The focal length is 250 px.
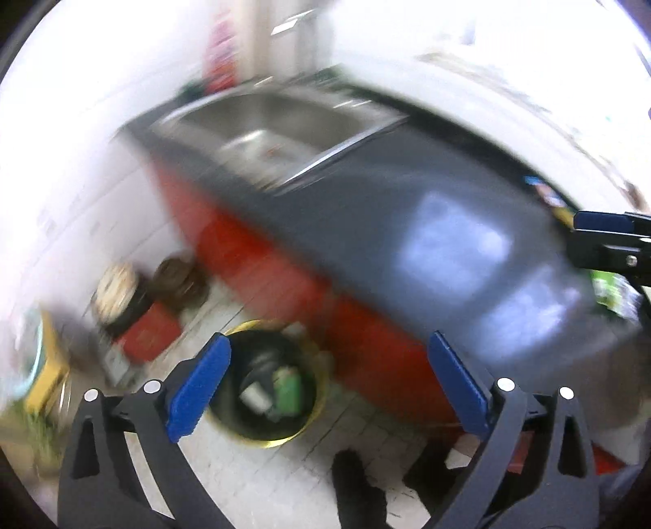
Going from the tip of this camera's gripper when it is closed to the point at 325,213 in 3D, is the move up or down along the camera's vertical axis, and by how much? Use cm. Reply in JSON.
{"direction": "up", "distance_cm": 9.4}

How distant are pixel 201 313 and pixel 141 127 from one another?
77.9 centimetres

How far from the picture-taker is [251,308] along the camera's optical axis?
825mm

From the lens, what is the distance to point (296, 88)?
56.7 centimetres

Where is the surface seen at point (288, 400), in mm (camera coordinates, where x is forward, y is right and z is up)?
(570, -98, -350)

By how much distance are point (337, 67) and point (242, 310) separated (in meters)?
0.959

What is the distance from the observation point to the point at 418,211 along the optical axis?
31.0 cm

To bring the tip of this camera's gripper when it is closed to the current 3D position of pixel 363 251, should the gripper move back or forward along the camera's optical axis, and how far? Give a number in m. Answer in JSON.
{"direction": "forward", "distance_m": 0.133}

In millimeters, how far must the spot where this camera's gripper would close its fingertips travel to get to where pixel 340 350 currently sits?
432

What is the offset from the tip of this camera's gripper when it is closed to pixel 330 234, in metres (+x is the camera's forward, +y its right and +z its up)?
(0.142, 0.004, 0.066)

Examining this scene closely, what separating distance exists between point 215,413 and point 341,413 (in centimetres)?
55.0

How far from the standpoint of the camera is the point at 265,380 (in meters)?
0.600

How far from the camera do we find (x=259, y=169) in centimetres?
32.2

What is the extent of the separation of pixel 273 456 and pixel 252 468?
9.7 cm

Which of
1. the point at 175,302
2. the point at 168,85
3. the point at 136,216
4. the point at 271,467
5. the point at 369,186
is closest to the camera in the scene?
the point at 369,186

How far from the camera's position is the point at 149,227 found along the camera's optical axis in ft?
2.623

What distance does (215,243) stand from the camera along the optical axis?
59.6 cm

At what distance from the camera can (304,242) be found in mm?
264

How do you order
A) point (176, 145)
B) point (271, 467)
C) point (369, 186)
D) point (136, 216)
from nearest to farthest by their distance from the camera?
point (369, 186) < point (176, 145) < point (271, 467) < point (136, 216)

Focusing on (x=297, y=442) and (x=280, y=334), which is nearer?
(x=280, y=334)

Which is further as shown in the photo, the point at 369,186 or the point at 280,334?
the point at 280,334

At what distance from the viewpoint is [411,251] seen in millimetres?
269

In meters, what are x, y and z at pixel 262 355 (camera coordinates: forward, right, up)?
(0.598, -0.163, -0.235)

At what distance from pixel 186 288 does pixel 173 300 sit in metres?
0.082

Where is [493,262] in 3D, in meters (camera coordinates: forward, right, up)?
(0.274, 0.218, 0.002)

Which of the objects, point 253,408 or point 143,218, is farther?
point 143,218

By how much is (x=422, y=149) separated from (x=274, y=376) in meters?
0.636
